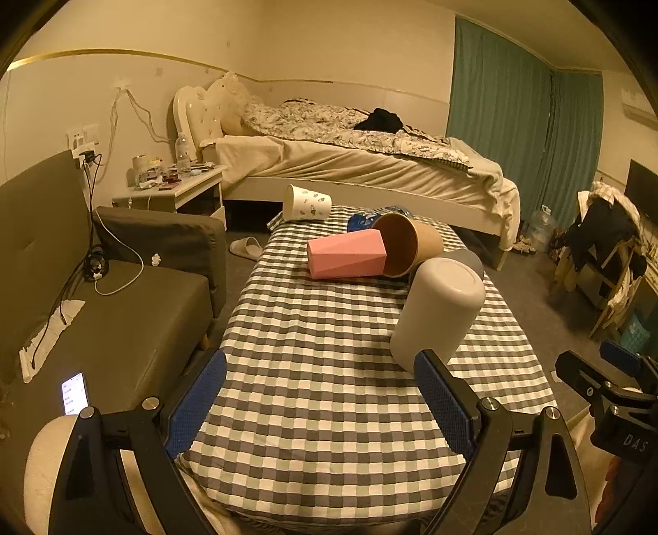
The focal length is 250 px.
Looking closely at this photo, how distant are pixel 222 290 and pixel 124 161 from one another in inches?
32.78

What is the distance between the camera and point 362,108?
2215 millimetres

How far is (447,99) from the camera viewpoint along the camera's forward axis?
1.999 m

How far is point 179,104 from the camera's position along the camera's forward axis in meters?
0.965

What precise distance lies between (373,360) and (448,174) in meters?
1.315

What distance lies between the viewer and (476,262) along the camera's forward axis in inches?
11.87

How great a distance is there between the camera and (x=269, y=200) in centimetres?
132.8

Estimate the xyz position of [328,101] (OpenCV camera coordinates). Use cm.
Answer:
(9.7, -192.0, 220.2)

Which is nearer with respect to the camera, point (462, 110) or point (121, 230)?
point (121, 230)

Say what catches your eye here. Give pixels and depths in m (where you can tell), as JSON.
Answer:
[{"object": "brown paper cup", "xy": [406, 247], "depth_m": 0.342}, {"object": "pink faceted cup", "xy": [348, 253], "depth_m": 0.315}, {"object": "dark grey cup", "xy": [469, 259]}, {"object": "checkered table", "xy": [320, 370], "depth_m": 0.228}, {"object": "nightstand", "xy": [173, 189], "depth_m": 0.811}, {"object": "light grey cup", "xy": [438, 312], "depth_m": 0.188}]

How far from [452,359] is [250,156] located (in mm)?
1352

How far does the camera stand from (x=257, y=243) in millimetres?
1350

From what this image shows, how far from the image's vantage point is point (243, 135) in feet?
4.553

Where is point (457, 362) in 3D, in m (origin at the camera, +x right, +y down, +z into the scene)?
(0.153, 0.089, 0.241)

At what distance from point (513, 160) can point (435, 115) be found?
123.7 centimetres

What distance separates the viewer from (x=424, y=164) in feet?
3.819

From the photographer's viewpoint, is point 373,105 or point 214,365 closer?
point 214,365

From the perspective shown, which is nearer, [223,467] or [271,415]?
[223,467]
